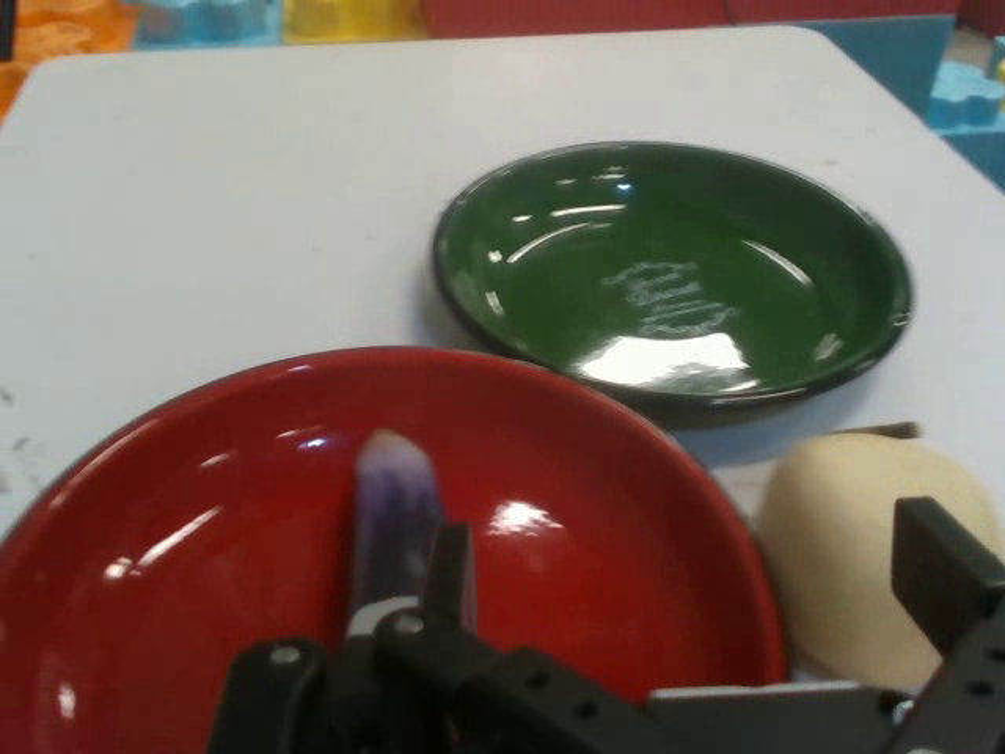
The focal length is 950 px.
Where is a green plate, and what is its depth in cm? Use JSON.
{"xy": [518, 206], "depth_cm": 50.3}
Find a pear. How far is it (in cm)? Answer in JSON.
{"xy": [856, 534], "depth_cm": 28.0}
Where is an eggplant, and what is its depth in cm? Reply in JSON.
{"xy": [388, 501], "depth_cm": 32.1}
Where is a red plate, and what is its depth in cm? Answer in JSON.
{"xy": [190, 519], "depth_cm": 34.1}
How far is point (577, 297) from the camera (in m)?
0.468
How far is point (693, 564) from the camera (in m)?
0.321
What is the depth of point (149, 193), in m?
0.540
